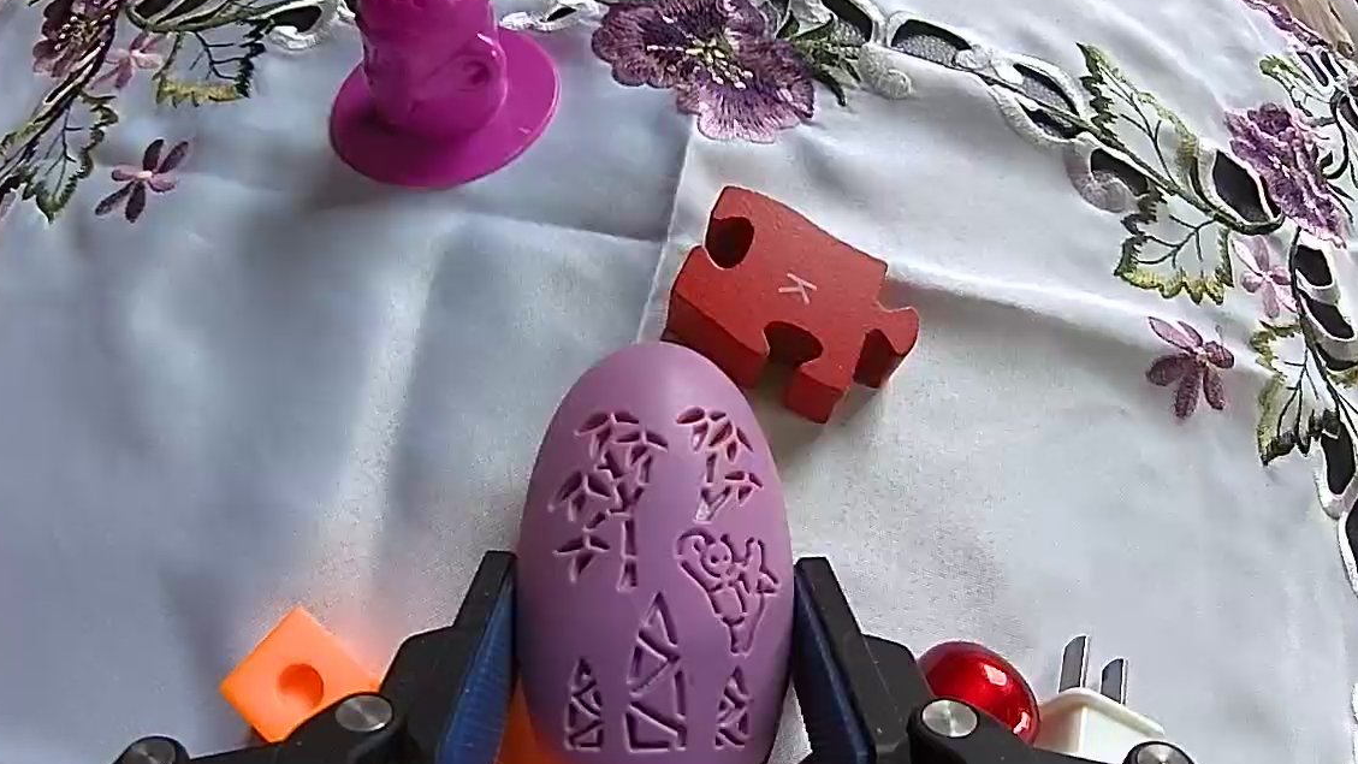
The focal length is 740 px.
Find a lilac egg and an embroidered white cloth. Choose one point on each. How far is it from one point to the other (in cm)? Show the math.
Lilac egg: at (654, 546), depth: about 9.8 cm
Embroidered white cloth: at (1209, 410), depth: about 14.3 cm
Offset across the image: about 13.6 cm
Depth offset = 14.3 - 9.8 = 4.5 cm
Total distance = sqrt(offset across the image^2 + depth offset^2) = sqrt(13.6^2 + 4.5^2) = 14.3 cm
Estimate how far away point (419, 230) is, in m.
0.151
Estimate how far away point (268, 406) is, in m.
0.132
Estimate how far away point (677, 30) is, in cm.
17.9
